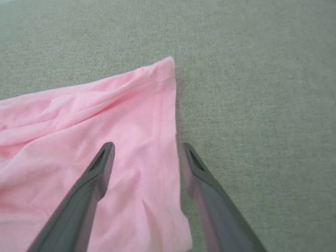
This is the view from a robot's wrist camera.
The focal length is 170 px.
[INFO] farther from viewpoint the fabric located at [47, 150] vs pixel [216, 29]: Pixel [216, 29].
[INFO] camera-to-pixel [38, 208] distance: 5 in.
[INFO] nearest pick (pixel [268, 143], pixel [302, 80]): Pixel [268, 143].
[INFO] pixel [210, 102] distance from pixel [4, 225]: 8 in.
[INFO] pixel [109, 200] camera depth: 5 in.
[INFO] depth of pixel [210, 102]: 6 in.
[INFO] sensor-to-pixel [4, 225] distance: 4 in.
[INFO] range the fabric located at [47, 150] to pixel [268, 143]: 7 in.
